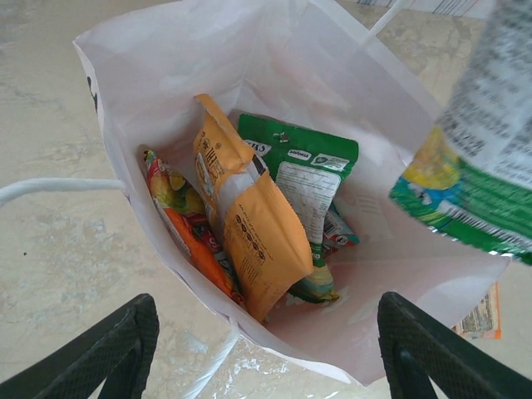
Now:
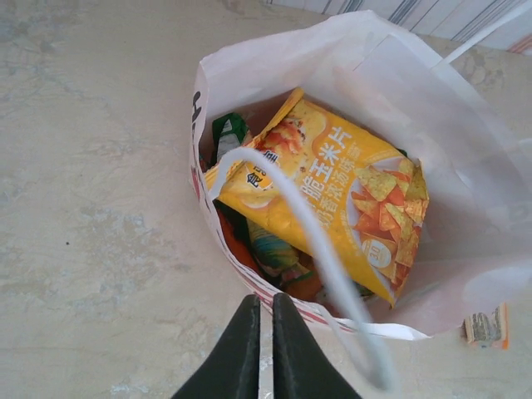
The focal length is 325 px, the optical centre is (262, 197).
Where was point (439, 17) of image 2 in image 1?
out of view
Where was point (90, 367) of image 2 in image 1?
hidden
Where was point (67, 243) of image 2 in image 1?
[25, 253]
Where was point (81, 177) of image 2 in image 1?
[36, 184]
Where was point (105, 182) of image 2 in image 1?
[62, 188]
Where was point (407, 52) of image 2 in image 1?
[332, 26]
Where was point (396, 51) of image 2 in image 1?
[320, 26]
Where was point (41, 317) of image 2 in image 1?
out of view
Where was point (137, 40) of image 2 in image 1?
hidden
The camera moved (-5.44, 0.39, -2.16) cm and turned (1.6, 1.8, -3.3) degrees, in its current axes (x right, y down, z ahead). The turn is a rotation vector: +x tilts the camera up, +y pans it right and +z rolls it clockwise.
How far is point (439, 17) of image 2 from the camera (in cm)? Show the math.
Same point in image 1: out of view, so can't triangulate
Estimated depth ≈ 53.1 cm
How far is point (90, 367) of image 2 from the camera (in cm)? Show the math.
Same point in image 1: hidden, so can't triangulate
Estimated depth ≈ 34.5 cm
